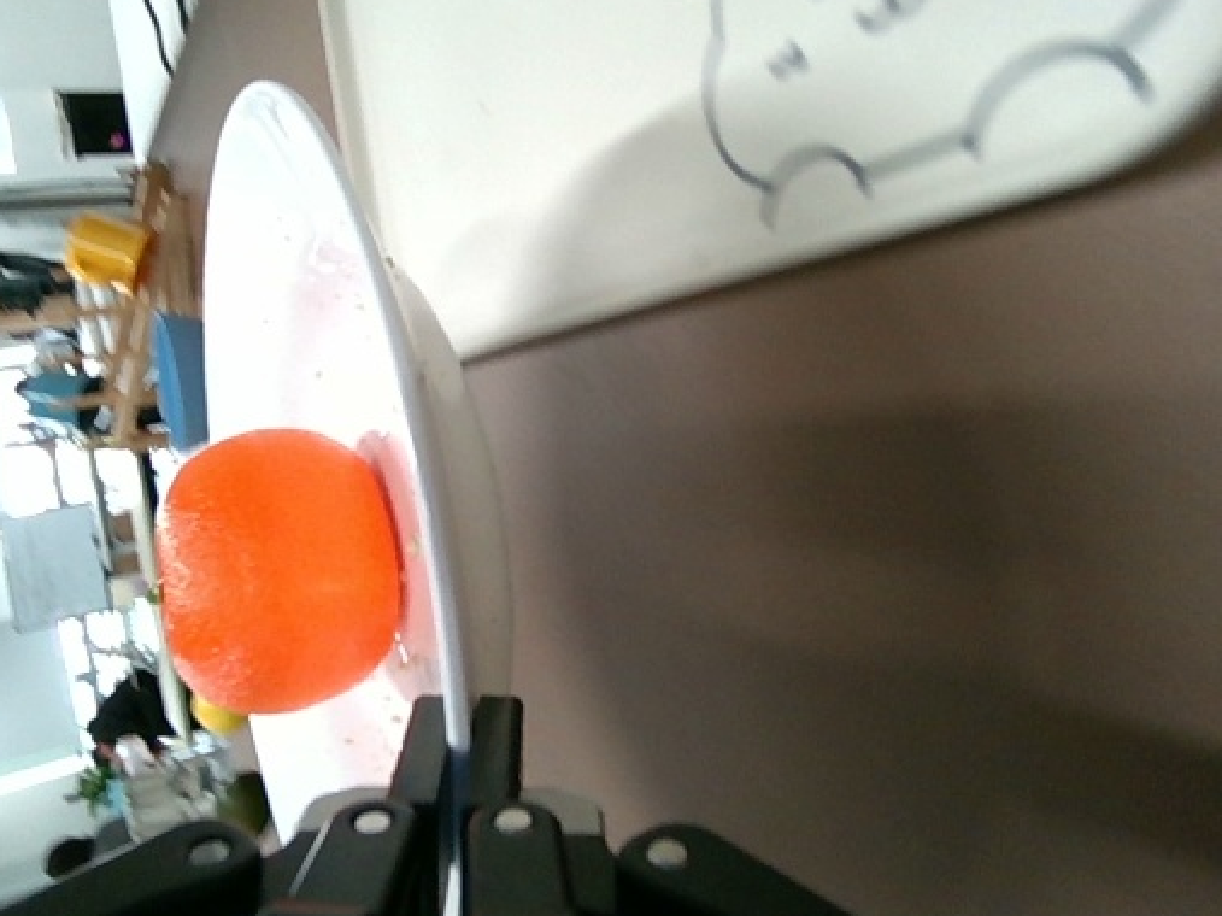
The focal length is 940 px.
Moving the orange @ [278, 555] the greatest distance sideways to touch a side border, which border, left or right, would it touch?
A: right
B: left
A
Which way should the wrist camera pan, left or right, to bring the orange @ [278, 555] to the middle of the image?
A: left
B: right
A
